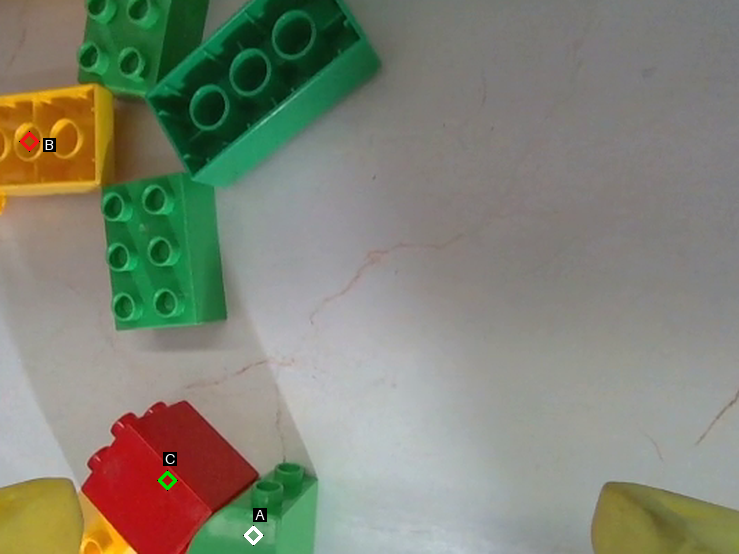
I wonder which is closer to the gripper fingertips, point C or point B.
Point C

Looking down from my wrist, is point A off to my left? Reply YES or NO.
YES

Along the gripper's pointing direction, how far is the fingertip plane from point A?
40 mm

